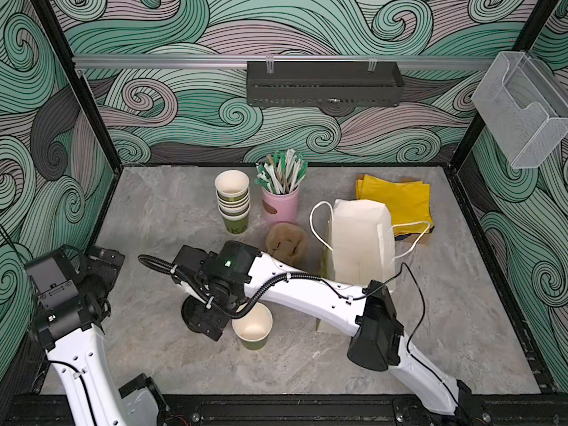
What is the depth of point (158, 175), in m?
1.207
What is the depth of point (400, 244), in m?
1.026
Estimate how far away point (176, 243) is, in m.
1.039
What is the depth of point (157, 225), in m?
1.076
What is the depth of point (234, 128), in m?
1.169
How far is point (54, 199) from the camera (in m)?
0.929
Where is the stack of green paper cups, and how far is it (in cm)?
(232, 187), 96.8 cm
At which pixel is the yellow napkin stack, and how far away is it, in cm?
(409, 204), 106.6 cm
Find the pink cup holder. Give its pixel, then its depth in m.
(276, 208), 0.995 m
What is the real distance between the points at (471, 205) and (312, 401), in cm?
81.7
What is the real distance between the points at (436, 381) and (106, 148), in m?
1.119
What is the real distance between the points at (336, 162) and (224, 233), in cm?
48.8
